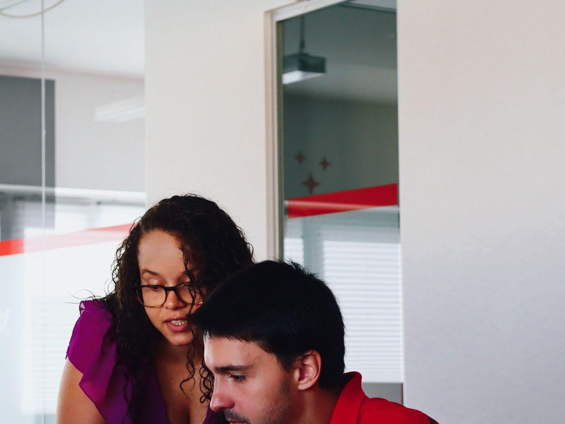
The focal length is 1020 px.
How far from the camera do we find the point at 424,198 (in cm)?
330

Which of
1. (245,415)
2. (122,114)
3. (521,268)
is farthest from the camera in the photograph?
(122,114)

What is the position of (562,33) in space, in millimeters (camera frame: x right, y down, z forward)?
(802, -511, 2967)

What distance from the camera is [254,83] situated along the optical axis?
3966 millimetres

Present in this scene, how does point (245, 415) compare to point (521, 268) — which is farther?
point (521, 268)

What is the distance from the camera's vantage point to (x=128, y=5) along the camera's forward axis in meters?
4.63

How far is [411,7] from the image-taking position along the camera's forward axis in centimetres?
337

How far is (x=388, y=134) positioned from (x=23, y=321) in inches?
89.8

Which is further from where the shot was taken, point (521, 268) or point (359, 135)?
point (359, 135)

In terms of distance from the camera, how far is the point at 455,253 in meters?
3.20

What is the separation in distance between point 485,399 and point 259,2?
177cm

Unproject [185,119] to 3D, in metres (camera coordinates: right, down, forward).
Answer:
(-0.40, -0.38, 4.24)

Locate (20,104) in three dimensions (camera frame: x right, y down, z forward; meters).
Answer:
(-1.30, -0.53, 5.07)

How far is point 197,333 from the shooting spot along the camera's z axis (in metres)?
2.04

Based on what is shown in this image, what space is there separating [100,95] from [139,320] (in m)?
2.71

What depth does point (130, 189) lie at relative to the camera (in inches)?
180

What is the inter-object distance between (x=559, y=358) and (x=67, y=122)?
2.80 metres

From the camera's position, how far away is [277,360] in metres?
1.75

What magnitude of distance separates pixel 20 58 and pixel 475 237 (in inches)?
110

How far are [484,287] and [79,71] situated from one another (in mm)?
2485

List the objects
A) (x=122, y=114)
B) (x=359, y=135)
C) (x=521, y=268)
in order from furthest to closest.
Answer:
(x=122, y=114) → (x=359, y=135) → (x=521, y=268)

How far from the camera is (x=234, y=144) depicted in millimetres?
4034

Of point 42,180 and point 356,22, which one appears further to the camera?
point 42,180
